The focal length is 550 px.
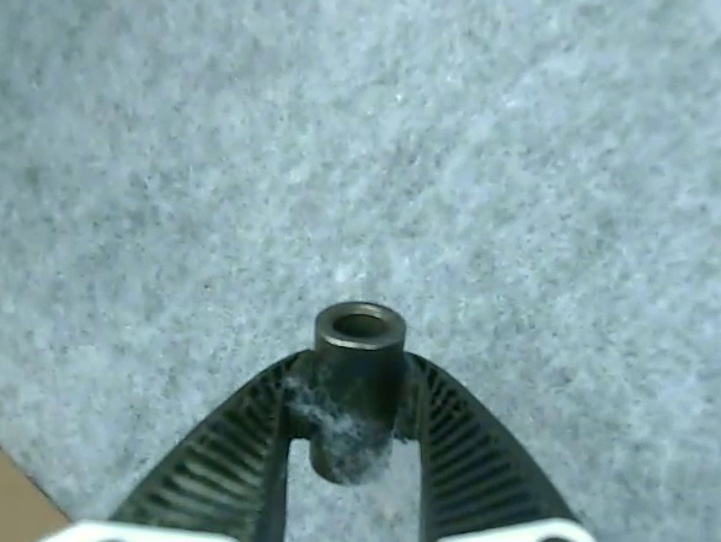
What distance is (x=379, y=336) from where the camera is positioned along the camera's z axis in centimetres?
10.6

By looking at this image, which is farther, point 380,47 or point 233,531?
point 380,47

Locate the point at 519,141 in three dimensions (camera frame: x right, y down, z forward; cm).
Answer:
(3.9, -3.1, 13.2)

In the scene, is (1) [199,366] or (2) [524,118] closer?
(2) [524,118]

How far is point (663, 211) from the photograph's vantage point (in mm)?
124

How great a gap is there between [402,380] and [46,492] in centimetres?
14.8

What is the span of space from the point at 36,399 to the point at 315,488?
100 mm

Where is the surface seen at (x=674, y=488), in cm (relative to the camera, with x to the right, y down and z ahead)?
(7.4, 5.1, 12.9)

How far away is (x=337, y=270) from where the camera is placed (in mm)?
150

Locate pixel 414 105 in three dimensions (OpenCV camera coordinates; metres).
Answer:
(0.014, -0.042, 0.140)

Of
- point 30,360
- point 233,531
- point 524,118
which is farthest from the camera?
point 30,360

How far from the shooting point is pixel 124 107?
16.7cm

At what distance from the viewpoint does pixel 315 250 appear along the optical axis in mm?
151

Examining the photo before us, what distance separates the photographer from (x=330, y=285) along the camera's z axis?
15.1cm

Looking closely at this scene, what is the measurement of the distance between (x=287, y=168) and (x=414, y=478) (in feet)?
0.296

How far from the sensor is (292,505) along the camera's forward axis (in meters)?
0.161

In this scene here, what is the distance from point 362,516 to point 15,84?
0.169 metres

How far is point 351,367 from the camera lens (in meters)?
0.104

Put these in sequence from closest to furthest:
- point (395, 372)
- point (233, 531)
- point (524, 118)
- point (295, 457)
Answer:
point (233, 531) → point (395, 372) → point (524, 118) → point (295, 457)

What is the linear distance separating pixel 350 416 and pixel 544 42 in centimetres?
9.6

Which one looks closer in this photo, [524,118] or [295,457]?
[524,118]

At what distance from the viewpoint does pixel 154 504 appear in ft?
0.269

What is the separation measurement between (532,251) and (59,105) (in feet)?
0.483
